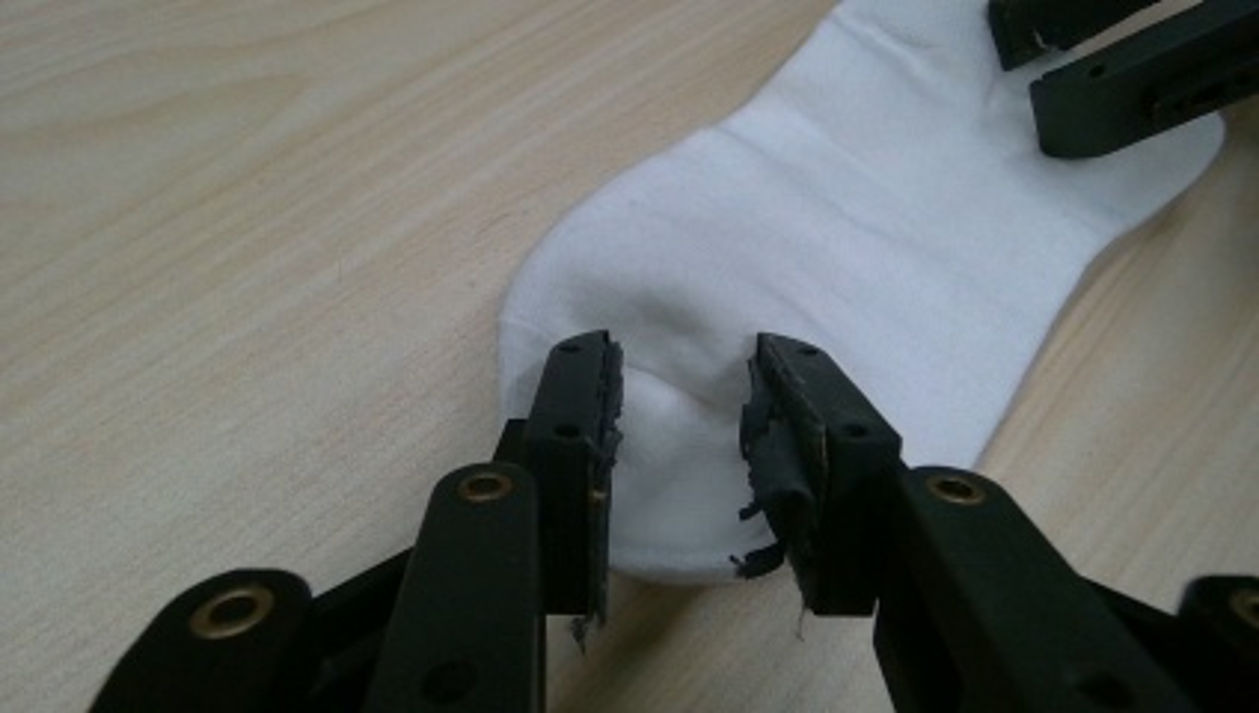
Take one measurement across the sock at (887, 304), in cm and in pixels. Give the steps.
Real span ≈ 8.8 cm
Endpoints: (738, 111), (991, 438)
Apparent span = √((991 - 738)² + (438 - 111)²) = 413 px
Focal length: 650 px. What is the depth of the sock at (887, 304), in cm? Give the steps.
Distance = focal length × real span / apparent span = 650 × 8.8 / 413 = 13.8 cm
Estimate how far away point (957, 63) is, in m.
0.167
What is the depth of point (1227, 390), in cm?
14.0
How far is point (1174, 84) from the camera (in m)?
0.132
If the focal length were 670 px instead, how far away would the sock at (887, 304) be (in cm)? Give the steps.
Distance = focal length × real span / apparent span = 670 × 8.8 / 413 = 14.3 cm
